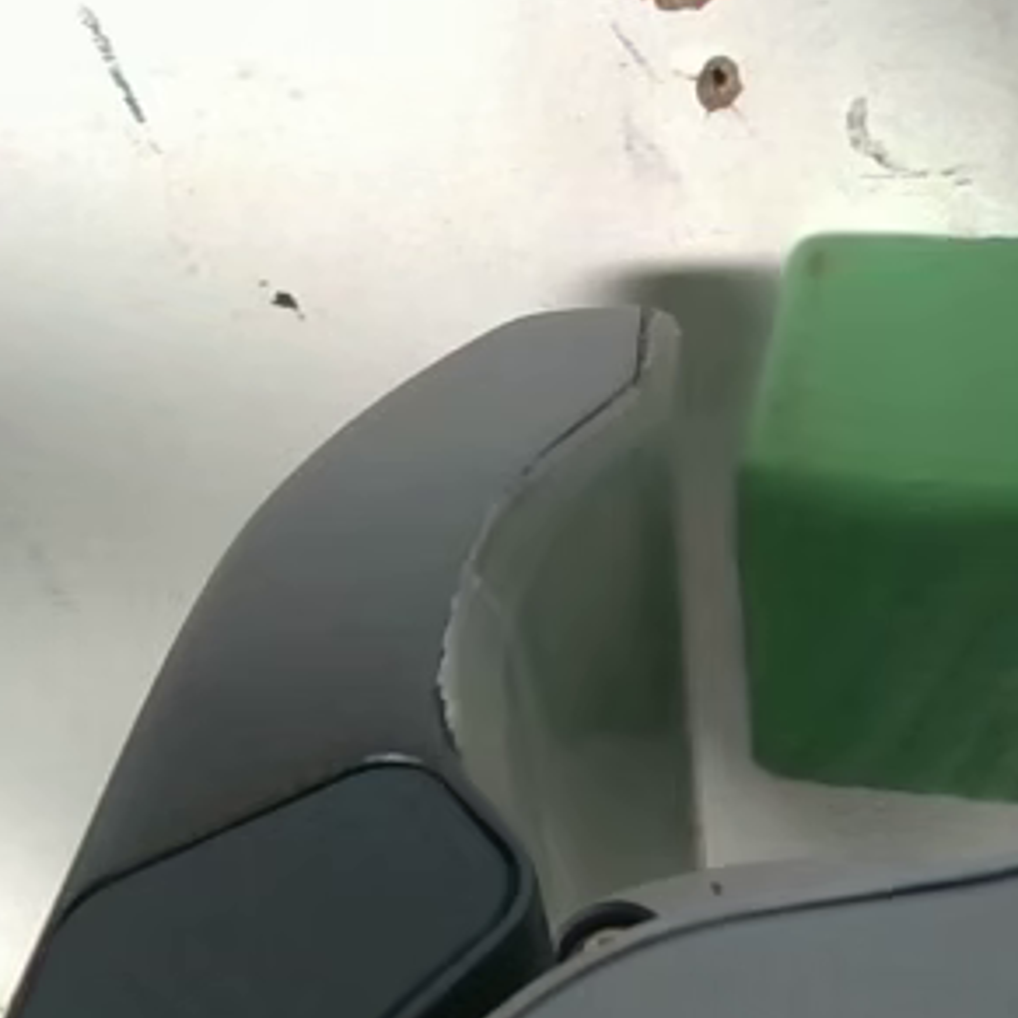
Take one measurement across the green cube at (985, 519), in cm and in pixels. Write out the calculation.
Actual size ≈ 5.4 cm
Opposite edges: (980, 800), (991, 240)
Size in the image = √((991 - 980)² + (800 - 240)²) = 560 px
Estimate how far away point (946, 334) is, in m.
0.12
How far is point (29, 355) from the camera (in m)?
0.18
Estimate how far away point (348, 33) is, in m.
0.14
